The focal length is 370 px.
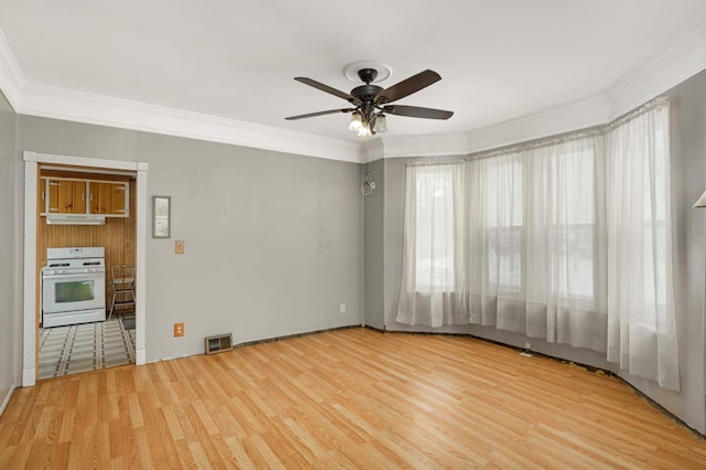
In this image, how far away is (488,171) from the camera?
4.65 metres

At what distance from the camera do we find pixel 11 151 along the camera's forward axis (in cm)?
315

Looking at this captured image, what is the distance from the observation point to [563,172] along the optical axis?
387 cm

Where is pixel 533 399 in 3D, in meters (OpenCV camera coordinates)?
(1.49, 1.36, 3.07)

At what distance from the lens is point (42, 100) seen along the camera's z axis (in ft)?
11.2

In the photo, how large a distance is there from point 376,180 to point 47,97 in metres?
3.73

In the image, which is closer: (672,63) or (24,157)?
(672,63)

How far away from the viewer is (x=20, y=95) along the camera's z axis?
3.30 meters

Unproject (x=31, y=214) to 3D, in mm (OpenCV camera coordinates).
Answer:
(-2915, -185, 3375)

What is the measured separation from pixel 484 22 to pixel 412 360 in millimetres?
3211

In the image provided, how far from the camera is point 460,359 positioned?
4.09 metres

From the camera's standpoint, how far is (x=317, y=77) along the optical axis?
3.13 meters

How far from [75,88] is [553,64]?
13.7 ft

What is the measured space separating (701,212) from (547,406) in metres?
1.77

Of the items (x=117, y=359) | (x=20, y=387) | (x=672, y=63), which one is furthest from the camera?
(x=117, y=359)

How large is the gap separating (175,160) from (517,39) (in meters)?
3.47

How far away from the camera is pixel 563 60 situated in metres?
2.86

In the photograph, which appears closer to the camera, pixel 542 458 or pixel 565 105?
pixel 542 458

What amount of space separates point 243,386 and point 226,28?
9.35ft

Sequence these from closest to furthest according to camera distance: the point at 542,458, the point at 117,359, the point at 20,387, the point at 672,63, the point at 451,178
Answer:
the point at 542,458 → the point at 672,63 → the point at 20,387 → the point at 117,359 → the point at 451,178

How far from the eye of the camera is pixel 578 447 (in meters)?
2.39

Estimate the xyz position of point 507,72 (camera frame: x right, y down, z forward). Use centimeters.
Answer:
(128, -134, 308)

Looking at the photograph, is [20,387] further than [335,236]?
No
